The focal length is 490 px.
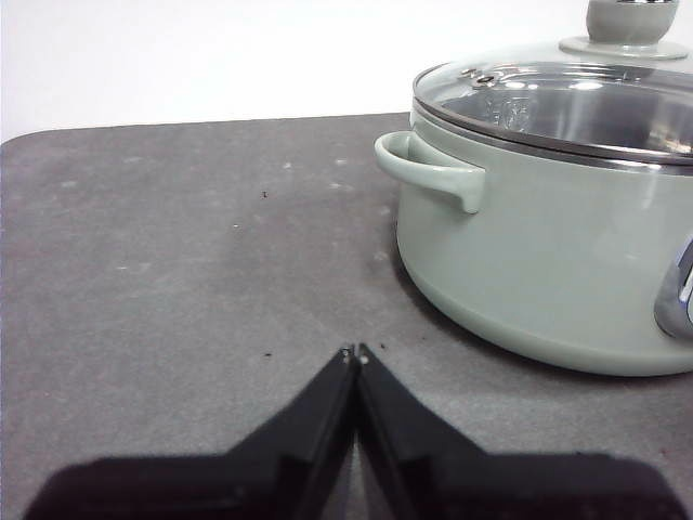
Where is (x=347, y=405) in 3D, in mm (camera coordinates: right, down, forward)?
(-2, 32, 109)

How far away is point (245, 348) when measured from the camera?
314 millimetres

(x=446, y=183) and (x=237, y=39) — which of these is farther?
(x=237, y=39)

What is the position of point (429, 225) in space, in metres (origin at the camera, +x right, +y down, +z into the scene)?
(0.045, -0.021, 0.295)

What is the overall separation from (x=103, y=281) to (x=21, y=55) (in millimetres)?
492

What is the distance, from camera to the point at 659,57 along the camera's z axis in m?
0.27

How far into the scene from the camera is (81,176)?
56.3cm

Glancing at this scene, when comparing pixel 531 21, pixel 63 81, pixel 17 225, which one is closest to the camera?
pixel 17 225

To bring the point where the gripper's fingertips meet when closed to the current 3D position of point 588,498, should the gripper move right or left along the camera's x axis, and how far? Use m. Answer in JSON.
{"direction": "right", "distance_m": 0.025}

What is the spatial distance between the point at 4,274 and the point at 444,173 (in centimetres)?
35.5

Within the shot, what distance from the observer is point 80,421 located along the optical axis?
0.27m

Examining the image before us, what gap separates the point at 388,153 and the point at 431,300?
0.351ft

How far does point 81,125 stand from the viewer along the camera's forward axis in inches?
28.69

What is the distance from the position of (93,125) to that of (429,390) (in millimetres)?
679

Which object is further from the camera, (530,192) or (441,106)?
(441,106)

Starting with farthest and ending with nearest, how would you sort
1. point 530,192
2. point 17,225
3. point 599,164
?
point 17,225 → point 530,192 → point 599,164

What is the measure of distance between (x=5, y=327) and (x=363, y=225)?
0.926 feet

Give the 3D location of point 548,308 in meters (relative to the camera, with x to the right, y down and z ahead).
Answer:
(0.101, 0.025, 0.257)

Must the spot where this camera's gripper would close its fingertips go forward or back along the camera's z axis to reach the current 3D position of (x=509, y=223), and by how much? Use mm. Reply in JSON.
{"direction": "forward", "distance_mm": 117}

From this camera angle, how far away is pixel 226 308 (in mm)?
349

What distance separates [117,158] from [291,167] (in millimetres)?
222

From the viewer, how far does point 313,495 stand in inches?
2.98

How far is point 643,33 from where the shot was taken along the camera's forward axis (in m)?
0.27

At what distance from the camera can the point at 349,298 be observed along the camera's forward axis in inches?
14.08

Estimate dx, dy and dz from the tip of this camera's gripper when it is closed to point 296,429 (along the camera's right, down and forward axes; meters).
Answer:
(-0.010, 0.003, -0.046)

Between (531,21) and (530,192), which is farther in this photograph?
(531,21)

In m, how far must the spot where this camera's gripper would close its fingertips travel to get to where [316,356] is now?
0.18
